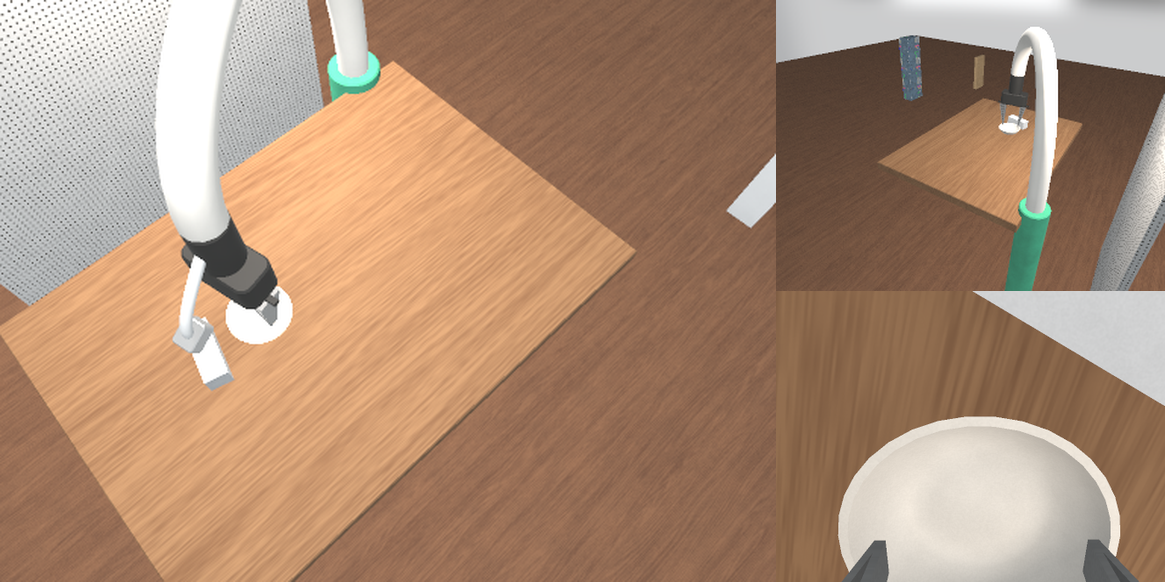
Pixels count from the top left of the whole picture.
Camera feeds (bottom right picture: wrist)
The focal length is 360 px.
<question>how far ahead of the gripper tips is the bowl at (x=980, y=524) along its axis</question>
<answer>about 29 millimeters</answer>
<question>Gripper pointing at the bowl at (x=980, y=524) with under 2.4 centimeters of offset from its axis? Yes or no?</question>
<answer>yes</answer>
